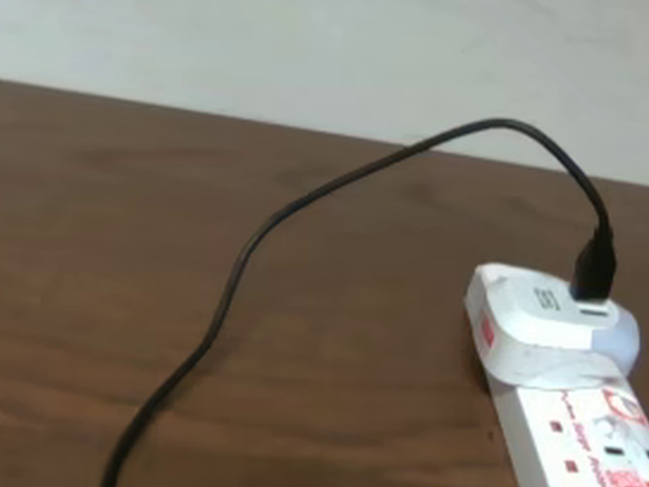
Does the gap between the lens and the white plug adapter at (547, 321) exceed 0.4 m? no
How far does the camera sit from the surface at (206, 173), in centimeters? About 52.3 cm.
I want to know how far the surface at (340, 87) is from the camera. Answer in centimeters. Roughly 60.1 cm from the viewpoint.
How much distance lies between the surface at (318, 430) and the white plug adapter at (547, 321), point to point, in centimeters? The distance is about 11.2 cm.
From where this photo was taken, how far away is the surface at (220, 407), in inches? I'd say 13.4 in.
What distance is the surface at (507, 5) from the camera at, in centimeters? Looks like 57.3 cm.
